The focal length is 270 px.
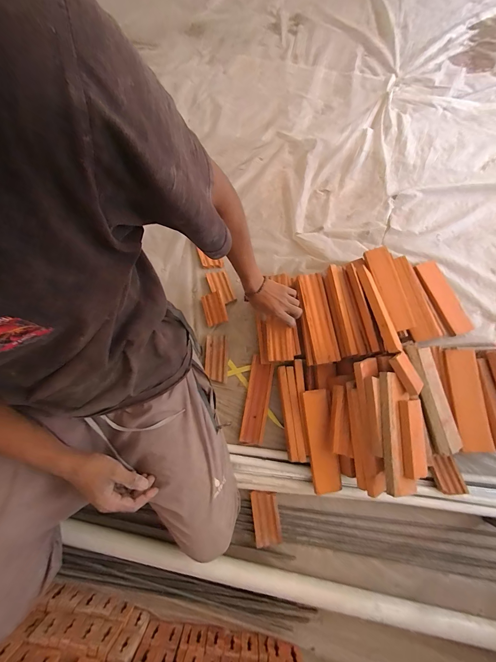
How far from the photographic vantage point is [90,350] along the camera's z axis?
0.33 m

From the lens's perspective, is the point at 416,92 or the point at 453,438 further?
the point at 416,92

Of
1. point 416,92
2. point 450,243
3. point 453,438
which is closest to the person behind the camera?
point 453,438

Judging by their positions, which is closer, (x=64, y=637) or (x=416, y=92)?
(x=64, y=637)

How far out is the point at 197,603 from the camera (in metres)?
0.64

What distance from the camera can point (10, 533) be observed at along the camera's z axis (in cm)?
43.1

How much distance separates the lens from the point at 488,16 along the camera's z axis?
1080mm

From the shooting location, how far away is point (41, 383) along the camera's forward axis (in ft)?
1.15

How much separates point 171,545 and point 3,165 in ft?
2.58

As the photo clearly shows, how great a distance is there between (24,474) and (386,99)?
1.46m

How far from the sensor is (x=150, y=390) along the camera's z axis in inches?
18.15

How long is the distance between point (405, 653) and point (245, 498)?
467 millimetres

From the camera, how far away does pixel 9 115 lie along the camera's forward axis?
121 mm

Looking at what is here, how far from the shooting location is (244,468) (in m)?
0.69

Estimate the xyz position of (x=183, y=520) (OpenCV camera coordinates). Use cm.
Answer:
(-11.9, 34.8, 50.5)

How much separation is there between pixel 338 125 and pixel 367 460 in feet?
3.50

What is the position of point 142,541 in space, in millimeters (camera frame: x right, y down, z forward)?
(-248, 495, 646)

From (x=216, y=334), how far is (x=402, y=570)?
736 mm

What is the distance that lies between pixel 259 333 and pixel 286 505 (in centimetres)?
44.2

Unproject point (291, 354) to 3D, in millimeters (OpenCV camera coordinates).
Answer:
(107, 59, 679)

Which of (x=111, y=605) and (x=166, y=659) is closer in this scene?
(x=166, y=659)

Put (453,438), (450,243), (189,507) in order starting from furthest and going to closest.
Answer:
(450,243) > (453,438) > (189,507)

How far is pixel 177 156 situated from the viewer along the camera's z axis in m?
0.20
